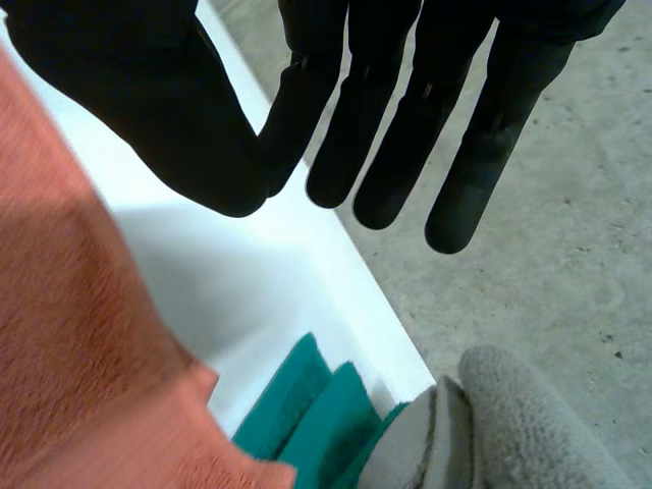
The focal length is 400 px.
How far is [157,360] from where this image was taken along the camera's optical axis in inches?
6.25

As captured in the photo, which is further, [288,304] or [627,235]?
[627,235]

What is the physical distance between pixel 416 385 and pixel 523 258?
0.643 ft

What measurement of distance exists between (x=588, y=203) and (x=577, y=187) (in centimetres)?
2.1

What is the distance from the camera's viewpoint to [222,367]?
7.97 inches

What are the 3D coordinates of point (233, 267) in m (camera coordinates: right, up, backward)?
(-0.056, -0.017, -0.256)

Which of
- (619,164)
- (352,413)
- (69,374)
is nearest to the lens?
(69,374)

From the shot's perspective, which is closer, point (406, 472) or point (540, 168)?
point (406, 472)

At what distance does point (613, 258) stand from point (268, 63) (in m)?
0.493

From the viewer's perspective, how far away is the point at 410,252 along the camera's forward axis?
521mm

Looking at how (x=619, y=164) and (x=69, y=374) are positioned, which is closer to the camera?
(x=69, y=374)

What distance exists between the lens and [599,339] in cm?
45.5

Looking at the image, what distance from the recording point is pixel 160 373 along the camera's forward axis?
157 millimetres

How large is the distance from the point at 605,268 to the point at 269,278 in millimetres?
387

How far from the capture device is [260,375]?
22.2cm

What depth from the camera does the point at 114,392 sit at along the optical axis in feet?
0.460

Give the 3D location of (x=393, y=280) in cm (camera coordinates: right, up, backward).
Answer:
(9.5, -5.3, -53.5)

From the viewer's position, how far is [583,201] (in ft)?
1.461

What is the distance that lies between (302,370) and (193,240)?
104 mm

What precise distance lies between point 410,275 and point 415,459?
14.82 inches

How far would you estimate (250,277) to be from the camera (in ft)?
0.877

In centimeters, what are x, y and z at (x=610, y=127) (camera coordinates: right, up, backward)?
(30.9, 12.2, -42.6)

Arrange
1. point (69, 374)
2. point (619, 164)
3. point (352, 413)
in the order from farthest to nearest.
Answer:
1. point (619, 164)
2. point (352, 413)
3. point (69, 374)
